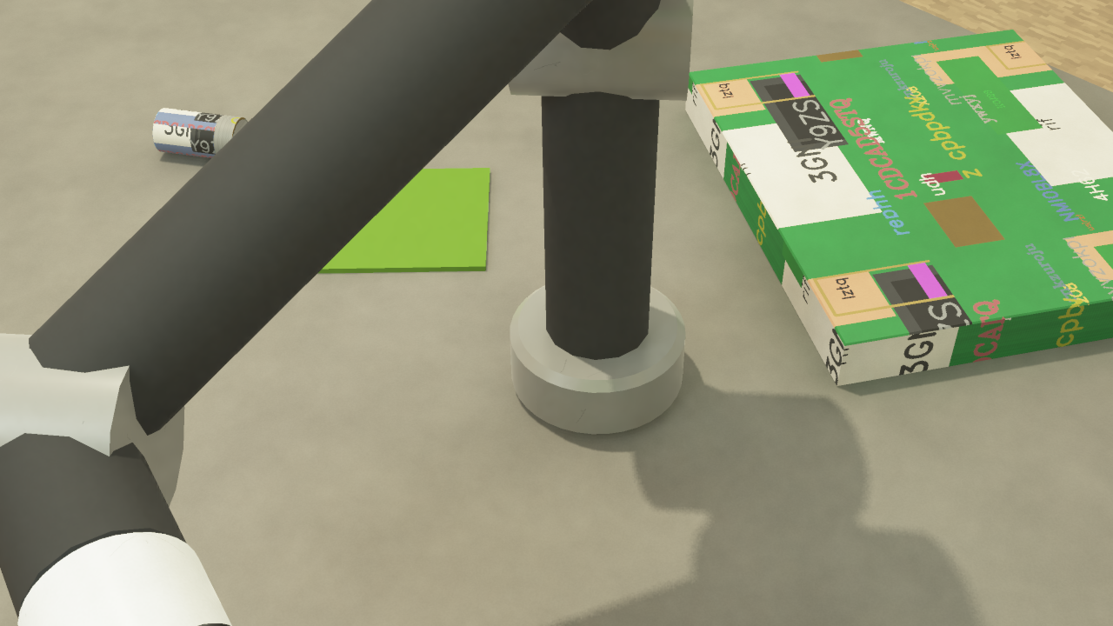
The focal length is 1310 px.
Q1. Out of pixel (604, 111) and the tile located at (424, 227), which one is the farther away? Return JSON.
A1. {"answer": "tile located at (424, 227)"}

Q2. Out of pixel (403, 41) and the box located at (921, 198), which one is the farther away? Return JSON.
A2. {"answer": "box located at (921, 198)"}

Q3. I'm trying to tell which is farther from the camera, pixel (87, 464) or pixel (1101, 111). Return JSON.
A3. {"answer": "pixel (1101, 111)"}

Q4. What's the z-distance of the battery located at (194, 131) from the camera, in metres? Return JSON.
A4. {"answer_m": 0.761}

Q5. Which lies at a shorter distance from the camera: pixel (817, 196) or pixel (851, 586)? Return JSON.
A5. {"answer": "pixel (851, 586)"}

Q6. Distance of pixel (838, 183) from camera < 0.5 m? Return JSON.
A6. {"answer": false}

